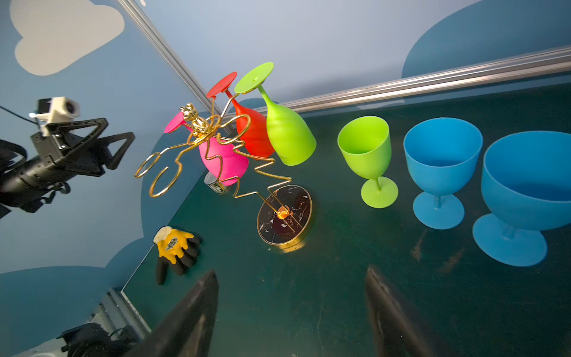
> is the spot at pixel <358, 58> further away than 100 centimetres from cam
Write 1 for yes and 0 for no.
0
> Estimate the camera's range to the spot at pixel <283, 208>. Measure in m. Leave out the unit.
0.506
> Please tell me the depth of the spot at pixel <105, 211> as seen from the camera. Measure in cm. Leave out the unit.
66.9
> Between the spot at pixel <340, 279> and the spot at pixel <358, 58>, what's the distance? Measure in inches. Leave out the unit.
19.6
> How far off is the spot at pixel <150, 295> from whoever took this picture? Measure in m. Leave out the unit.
0.576
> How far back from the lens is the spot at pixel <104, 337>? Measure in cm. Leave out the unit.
41.1
